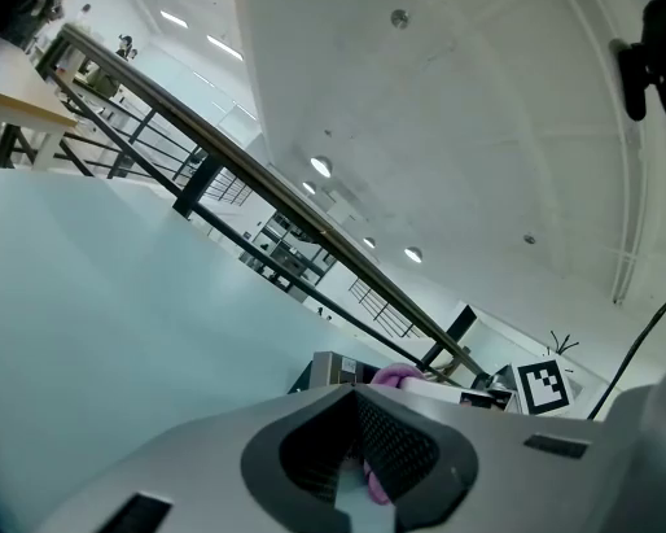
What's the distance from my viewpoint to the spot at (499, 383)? Somewhere near 0.15 m.
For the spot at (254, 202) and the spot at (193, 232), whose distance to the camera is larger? The spot at (254, 202).
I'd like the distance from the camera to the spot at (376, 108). Around 2.74 m.
